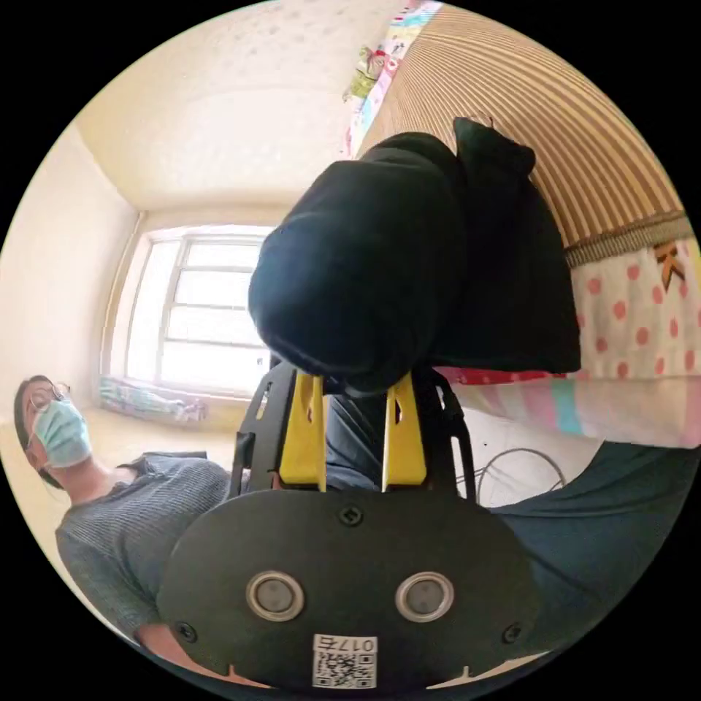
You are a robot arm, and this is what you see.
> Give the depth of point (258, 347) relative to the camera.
around 6.8 ft
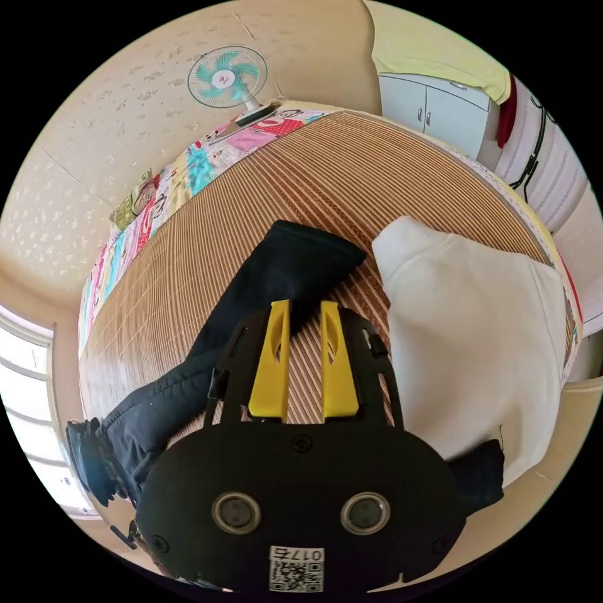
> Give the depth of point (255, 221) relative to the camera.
around 0.9 ft
